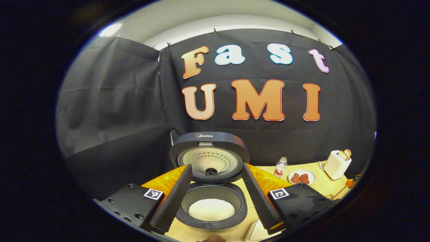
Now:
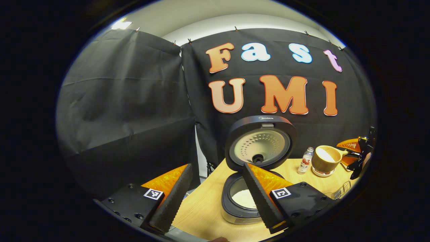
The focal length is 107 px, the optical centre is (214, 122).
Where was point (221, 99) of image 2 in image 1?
[193, 106]
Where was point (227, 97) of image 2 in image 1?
[199, 104]
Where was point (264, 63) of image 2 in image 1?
[238, 67]
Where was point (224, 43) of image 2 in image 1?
[200, 46]
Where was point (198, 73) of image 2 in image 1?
[174, 79]
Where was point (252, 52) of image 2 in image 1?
[226, 55]
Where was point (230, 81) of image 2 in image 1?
[202, 87]
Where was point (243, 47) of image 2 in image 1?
[218, 50]
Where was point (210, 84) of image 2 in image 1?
[183, 90]
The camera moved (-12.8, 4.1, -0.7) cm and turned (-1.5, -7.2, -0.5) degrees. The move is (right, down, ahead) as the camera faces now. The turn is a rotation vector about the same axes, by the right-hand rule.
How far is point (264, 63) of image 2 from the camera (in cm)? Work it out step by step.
Same point in image 1: (238, 67)
Lens distortion: too large to triangulate
Estimated depth ≈ 64.8 cm
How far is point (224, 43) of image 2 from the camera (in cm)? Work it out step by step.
Same point in image 1: (200, 46)
Lens distortion: too large to triangulate
Estimated depth ≈ 77.3 cm
